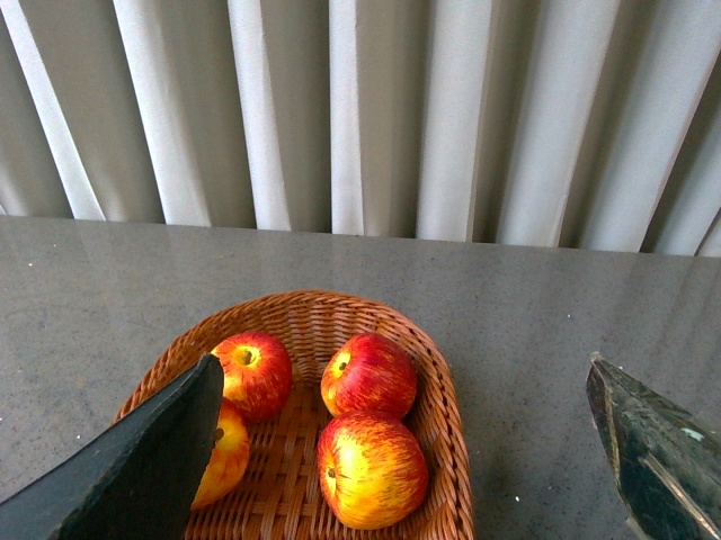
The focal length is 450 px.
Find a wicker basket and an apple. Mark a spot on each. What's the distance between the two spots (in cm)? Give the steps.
Wicker basket: at (276, 501), depth ≈ 31.3 cm
Apple: at (372, 461), depth ≈ 26.5 cm
Difference in the image plane ≈ 8.2 cm
Depth difference = 31.3 − 26.5 = 4.8 cm
Total distance = √(difference in the image plane² + depth difference²) = √(8.2² + 4.8²) = 9.5 cm
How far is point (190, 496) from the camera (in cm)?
8.7
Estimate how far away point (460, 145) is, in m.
0.606
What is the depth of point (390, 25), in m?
0.540
